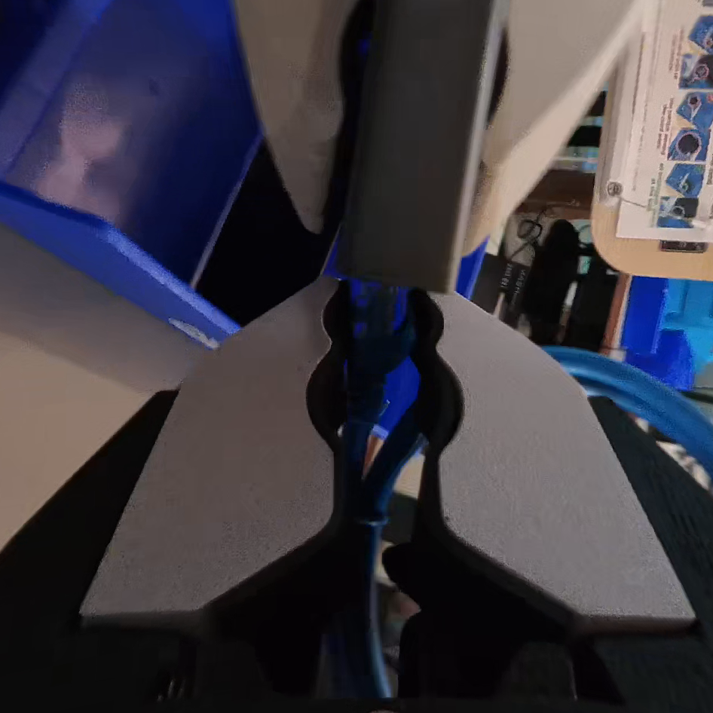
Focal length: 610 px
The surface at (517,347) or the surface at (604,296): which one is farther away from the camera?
The surface at (604,296).
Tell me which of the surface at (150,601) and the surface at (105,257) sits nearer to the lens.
The surface at (150,601).
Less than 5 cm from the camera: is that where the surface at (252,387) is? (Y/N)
N.
